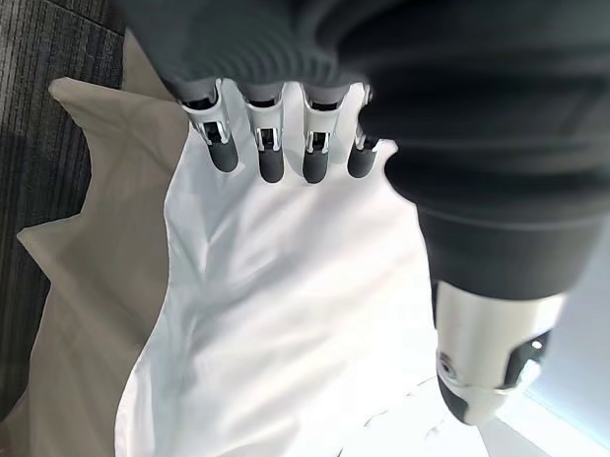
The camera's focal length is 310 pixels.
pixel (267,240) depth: 0.20m.
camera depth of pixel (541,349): 0.07m.
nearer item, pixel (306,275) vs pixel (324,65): Pixel (324,65).
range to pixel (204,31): 0.07m.
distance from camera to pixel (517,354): 0.07m.
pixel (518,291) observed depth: 0.06m.
